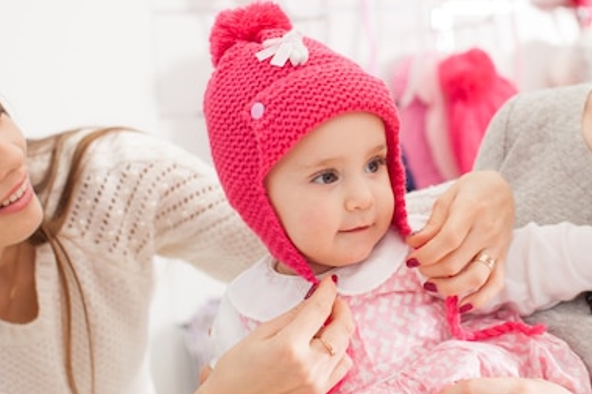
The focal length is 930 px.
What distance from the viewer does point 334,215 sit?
3.59 feet

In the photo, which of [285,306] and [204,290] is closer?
[285,306]

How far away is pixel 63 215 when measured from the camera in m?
1.55

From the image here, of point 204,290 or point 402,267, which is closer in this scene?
point 402,267

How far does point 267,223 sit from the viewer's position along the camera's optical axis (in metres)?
1.14

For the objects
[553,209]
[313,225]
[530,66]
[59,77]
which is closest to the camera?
[313,225]

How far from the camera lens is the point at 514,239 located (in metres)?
1.25

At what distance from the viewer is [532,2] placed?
303 cm

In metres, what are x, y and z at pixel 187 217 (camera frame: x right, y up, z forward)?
(-0.18, -0.03, 1.56)

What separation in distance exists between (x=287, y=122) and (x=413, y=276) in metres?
0.27

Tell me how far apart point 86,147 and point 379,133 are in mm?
633

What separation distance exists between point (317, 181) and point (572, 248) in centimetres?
35

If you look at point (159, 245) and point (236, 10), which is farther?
point (159, 245)

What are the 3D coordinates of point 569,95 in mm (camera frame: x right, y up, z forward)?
(417, 154, 1401)

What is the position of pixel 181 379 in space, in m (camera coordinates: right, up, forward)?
(-0.31, -0.50, 2.57)

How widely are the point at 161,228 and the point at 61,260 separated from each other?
6.7 inches

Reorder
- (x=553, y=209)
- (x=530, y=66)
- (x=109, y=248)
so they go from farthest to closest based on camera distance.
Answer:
1. (x=530, y=66)
2. (x=109, y=248)
3. (x=553, y=209)

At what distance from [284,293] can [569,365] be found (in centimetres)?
37

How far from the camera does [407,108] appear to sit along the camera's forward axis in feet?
9.21

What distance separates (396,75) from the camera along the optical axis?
9.33 ft

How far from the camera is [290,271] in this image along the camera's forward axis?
123cm

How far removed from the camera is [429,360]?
1.12 metres

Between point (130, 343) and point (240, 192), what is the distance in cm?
60
